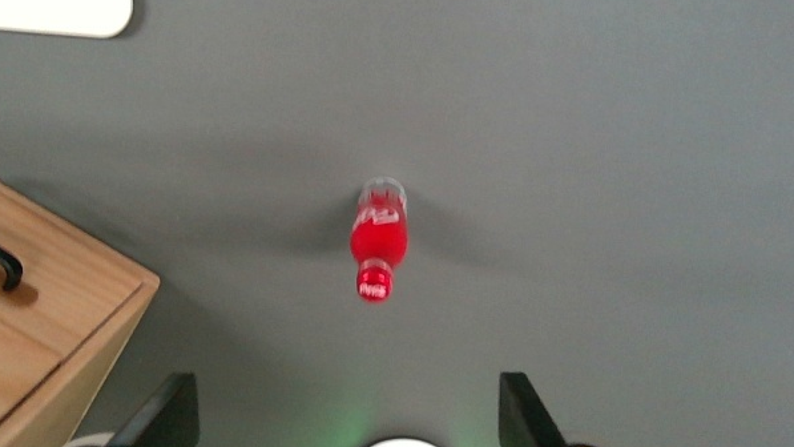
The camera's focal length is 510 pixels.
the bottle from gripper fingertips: 28.6 centimetres
